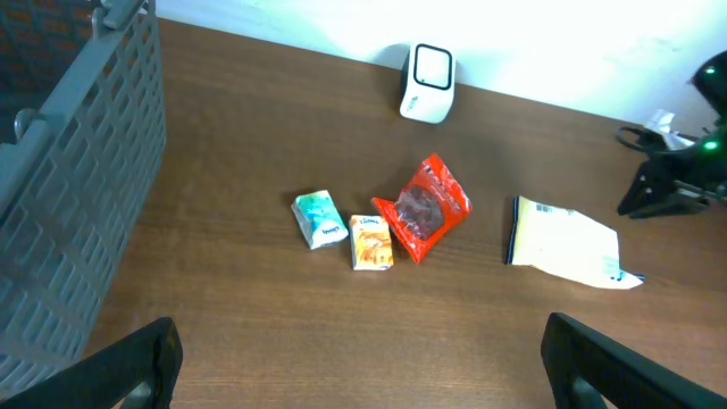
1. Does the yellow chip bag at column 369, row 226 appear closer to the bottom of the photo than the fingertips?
no
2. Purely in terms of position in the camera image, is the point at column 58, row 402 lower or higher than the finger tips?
lower
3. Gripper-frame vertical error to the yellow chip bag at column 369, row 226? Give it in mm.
down by 180
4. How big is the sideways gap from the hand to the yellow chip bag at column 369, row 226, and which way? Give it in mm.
right by 6
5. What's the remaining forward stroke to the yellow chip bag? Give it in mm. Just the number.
375
